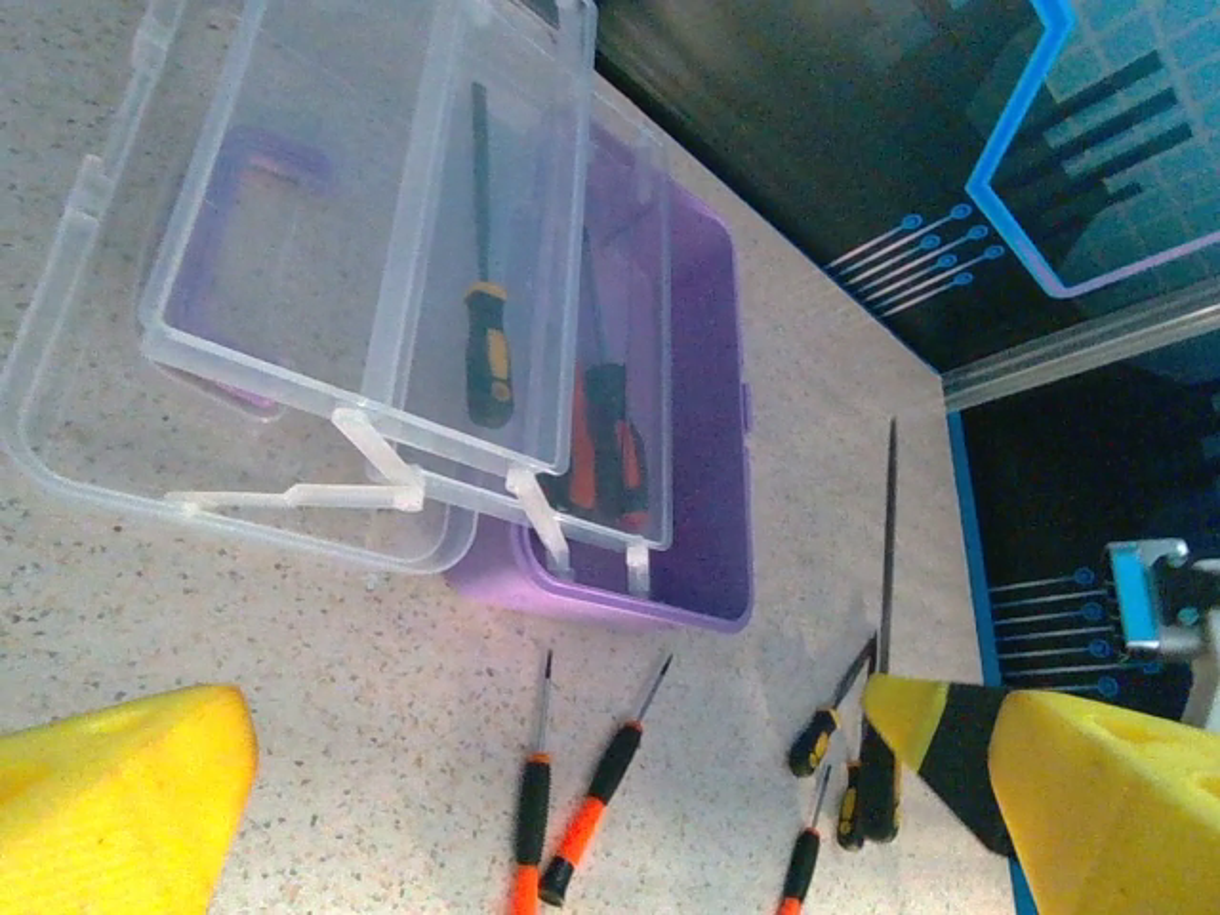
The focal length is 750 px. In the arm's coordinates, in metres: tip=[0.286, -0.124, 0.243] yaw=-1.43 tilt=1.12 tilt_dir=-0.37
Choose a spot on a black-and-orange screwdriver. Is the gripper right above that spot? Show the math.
Black-and-orange screwdriver: at (807, 847)
Going straight down, the gripper lands at: (130, 761)
Error right in the image: about 0.379 m
Error up in the image: about -0.036 m
Image right, in the arm's axes = (cos(yaw), sin(yaw)) = (cos(-1.43), sin(-1.43)) = (0.140, -0.990)
Image up, in the arm's axes = (-sin(yaw), cos(yaw)) = (0.990, 0.140)
Move = error right * image right + error up * image up = 0.379 * (0.140, -0.990) + (-0.036) * (0.990, 0.140) = (0.017, -0.380) m
New position = tip + move = (0.286, -0.124) + (0.017, -0.380) = (0.303, -0.504) m
Distance to move = sqrt(0.017^2 + (-0.380)^2) = 0.380 m
Lined up (within 0.02 m)? 0.380 >= 0.02, so no
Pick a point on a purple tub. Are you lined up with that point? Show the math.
Purple tub: at (706, 572)
Going straight down, the gripper lands at: (130, 761)
Error right in the image: about 0.243 m
Error up in the image: about 0.104 m
Image right, in the arm's axes = (cos(yaw), sin(yaw)) = (cos(-1.43), sin(-1.43)) = (0.140, -0.990)
Image up, in the arm's axes = (-sin(yaw), cos(yaw)) = (0.990, 0.140)
Move = error right * image right + error up * image up = 0.243 * (0.140, -0.990) + 0.104 * (0.990, 0.140) = (0.137, -0.226) m
New position = tip + move = (0.286, -0.124) + (0.137, -0.226) = (0.423, -0.350) m
Distance to move = sqrt(0.137^2 + (-0.226)^2) = 0.264 m
Lined up (within 0.02 m)? 0.264 >= 0.02, so no
